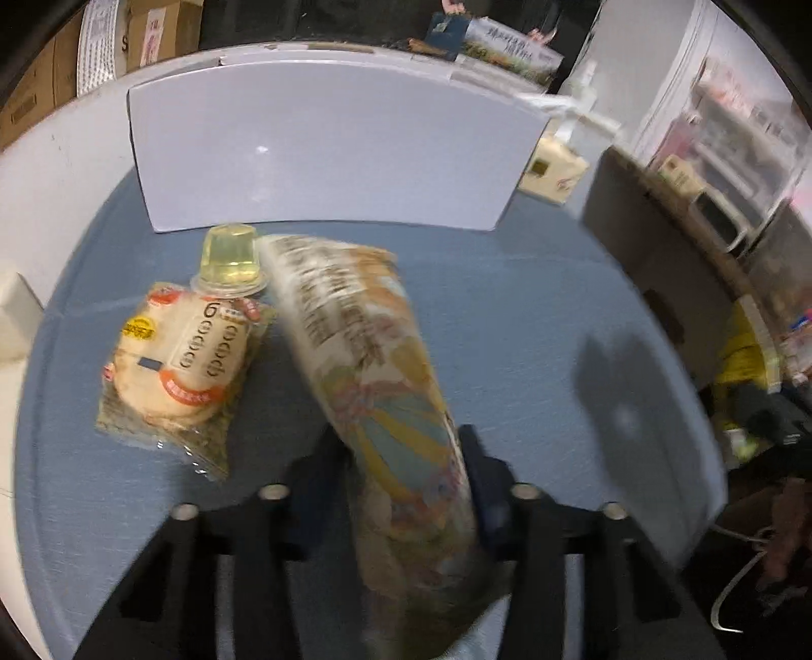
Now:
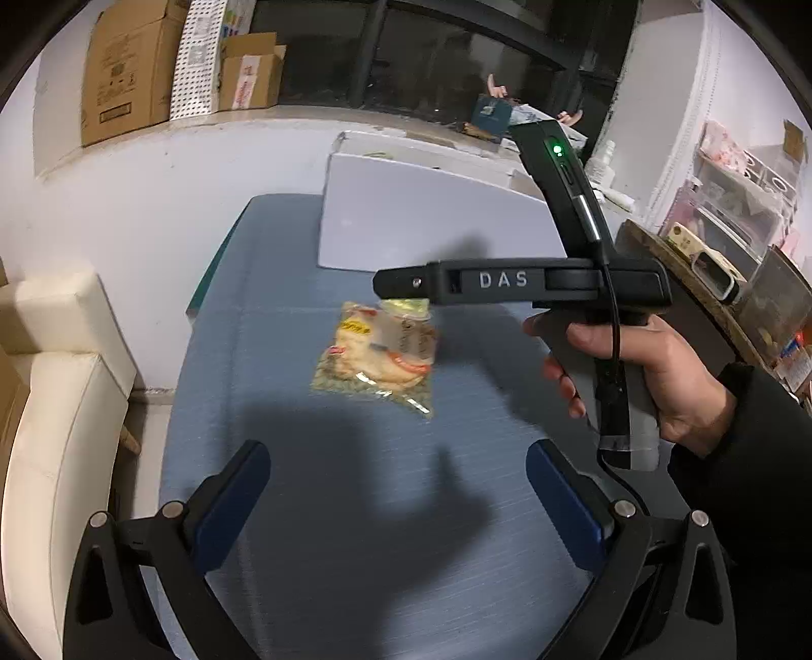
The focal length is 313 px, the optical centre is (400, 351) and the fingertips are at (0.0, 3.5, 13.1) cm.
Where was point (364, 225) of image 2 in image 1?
[188, 163]
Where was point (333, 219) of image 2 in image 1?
[150, 167]
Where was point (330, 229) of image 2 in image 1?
[149, 181]
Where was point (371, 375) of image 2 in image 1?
[138, 411]
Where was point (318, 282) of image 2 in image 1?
[147, 257]
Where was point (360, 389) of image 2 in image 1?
[136, 430]
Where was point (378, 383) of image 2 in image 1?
[152, 421]
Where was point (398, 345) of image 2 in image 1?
[181, 353]
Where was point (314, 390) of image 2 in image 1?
[96, 430]
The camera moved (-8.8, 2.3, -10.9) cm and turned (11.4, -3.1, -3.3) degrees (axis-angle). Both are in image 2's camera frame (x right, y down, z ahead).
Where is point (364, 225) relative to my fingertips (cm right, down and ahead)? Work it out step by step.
Match in image 1: (188, 163)
Lens distortion: too large to triangulate
Depth by eye ≈ 27.5 cm
Right of the camera ≈ -3.4 cm
Down from the camera ≈ -11.9 cm
Offset = (right, down, depth) − fingertips = (-3.4, -11.9, 27.5) − (0.0, 3.5, 13.1) = (-3.4, -15.4, 14.4) cm
Between the fingers? no
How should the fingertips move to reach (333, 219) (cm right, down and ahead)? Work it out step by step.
Match in image 1: (150, 167)
Lens distortion: too large to triangulate
Depth by eye ≈ 26.6 cm
Right of the camera ≈ -6.2 cm
Down from the camera ≈ -12.3 cm
Offset = (right, down, depth) − fingertips = (-6.2, -12.3, 26.6) − (0.0, 3.5, 13.1) = (-6.2, -15.8, 13.5) cm
Between the fingers? no
